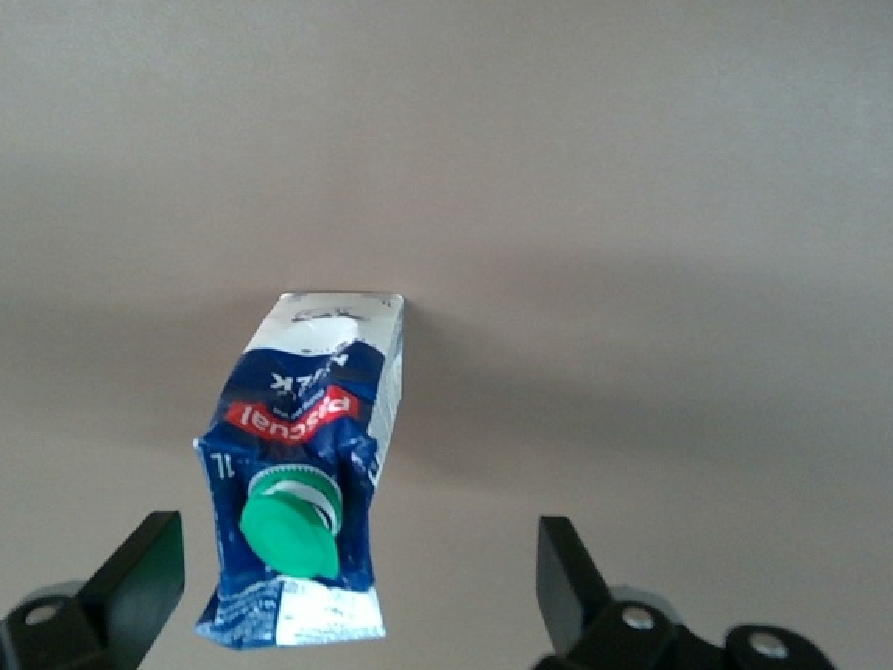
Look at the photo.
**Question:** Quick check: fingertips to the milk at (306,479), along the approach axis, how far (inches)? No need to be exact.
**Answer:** 1 inch

